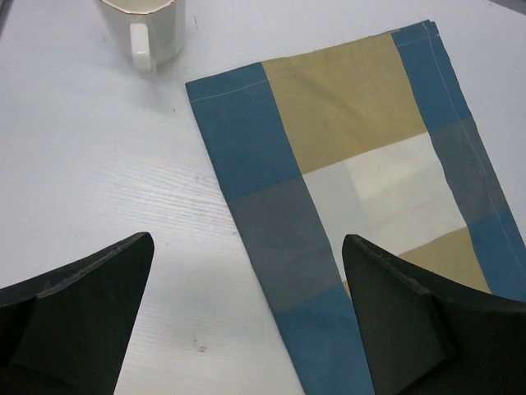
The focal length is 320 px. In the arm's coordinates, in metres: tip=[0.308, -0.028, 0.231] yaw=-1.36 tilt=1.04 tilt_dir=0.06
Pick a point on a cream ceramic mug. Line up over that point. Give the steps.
Cream ceramic mug: pixel (149, 28)
Spot straight below the gripper: (209, 243)
Offset right in the picture ~ -0.065 m
Offset up in the picture ~ 0.186 m
Picture right, in the arm's axes = (cos(yaw), sin(yaw)) = (cos(-1.36), sin(-1.36)) = (0.209, -0.978)
Picture up, in the arm's axes = (-sin(yaw), cos(yaw)) = (0.978, 0.209)
Move = offset right * picture right + offset up * picture up = -0.065 * (0.209, -0.978) + 0.186 * (0.978, 0.209) = (0.168, 0.102) m
Goal = tip + move = (0.308, -0.028) + (0.168, 0.102) = (0.476, 0.074) m
Distance to move = sqrt(0.168**2 + 0.102**2) = 0.197 m
Already lined up (within 0.02 m)? 0.197 >= 0.02, so no
